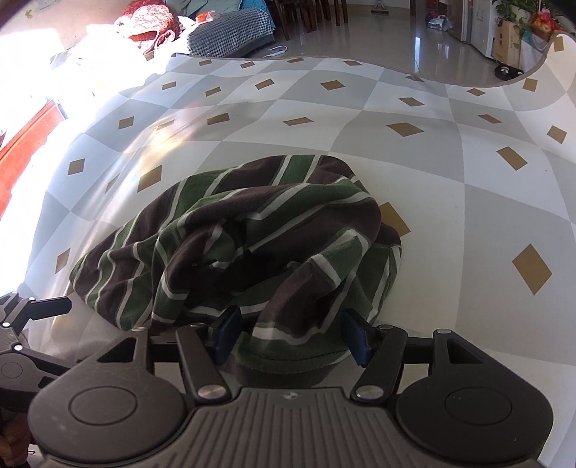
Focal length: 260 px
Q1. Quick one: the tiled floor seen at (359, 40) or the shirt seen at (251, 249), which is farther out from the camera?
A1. Farther: the tiled floor

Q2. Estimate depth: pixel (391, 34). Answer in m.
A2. Roughly 1.854 m from the viewpoint.

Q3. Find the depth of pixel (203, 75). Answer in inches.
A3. It's roughly 27.0 in from the lens.

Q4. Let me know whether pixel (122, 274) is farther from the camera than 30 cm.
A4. Nope.

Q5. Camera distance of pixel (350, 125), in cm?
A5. Somewhere near 36.1 cm.

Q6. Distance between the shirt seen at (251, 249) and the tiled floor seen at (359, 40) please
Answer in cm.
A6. The distance is about 243.0 cm.

